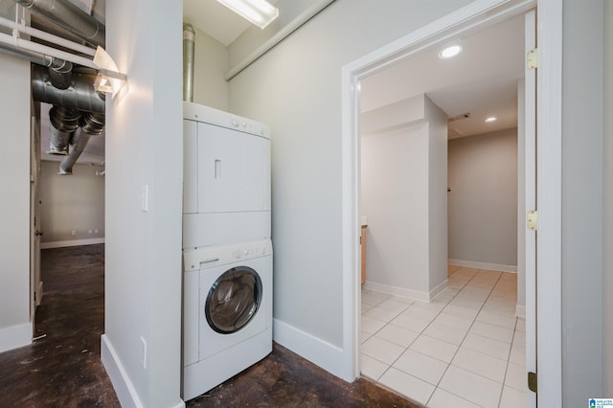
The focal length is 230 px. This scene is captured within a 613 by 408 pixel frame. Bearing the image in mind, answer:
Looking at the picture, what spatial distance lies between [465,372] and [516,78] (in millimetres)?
2942

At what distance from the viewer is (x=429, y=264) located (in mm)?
2957

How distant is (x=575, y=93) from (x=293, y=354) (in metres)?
2.20

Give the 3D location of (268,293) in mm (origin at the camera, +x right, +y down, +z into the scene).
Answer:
(-297, 702, 1842)

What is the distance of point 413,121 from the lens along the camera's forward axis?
2.97 metres

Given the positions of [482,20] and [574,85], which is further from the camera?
[482,20]

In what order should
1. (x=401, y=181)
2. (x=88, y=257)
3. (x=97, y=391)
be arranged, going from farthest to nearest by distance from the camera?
1. (x=88, y=257)
2. (x=401, y=181)
3. (x=97, y=391)

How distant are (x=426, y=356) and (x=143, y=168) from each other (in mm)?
2354

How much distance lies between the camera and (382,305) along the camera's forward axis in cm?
289

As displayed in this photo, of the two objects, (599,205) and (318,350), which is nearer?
(599,205)

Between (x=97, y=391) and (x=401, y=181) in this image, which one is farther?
(x=401, y=181)

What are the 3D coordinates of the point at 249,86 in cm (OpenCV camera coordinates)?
(-57, -118, 236)

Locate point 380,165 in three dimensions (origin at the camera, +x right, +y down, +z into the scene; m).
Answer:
(1.08, -0.56, 3.41)

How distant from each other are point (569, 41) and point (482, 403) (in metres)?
1.88

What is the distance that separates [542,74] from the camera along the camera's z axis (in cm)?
94

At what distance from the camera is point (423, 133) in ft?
9.84

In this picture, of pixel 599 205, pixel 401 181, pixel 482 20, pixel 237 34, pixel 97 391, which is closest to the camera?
pixel 599 205

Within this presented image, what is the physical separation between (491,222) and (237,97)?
16.2 ft

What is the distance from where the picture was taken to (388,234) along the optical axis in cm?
332

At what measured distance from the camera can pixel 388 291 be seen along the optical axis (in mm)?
3270

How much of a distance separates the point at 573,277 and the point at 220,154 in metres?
1.84

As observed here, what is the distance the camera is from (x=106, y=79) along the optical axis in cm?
144

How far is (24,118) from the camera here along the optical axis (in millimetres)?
2029
